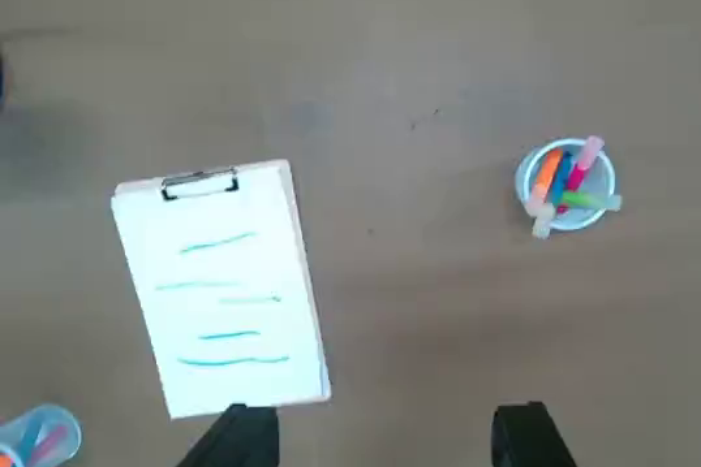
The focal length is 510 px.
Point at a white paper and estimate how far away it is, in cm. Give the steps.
Position in the image: (215, 259)
Edges: (143, 306), (308, 276)
Size in pixels = sqrt((308 - 143)^2 + (306 - 276)^2) = 168 px
True size: about 22.0 cm
Depth = focal length * true size / size in pixels = 510 * 22.0 / 168 = 66.8 cm
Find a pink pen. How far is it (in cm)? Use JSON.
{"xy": [594, 145], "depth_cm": 48.0}
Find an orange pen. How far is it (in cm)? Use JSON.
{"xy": [551, 161], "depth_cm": 50.6}
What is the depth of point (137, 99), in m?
0.60
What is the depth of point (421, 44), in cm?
57.1
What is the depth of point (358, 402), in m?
0.65
